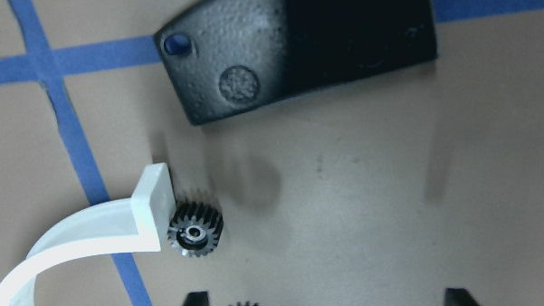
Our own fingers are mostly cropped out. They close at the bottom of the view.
Q1. To center the gripper on the gear near (195, 226), go left or right? Tell me briefly.
A1. Looks like left.

Q2. From the fingertips, how far forward (along the gripper axis) is the gear near (195, 226)? Use m. Tell me briefly.
A2. I'd say 0.015 meters.

Q3. Do the fingers need to come up or go down in the wrist cam's view to aim at the gear near (195, 226)? Tell me briefly.
A3. Up in the wrist-cam view.

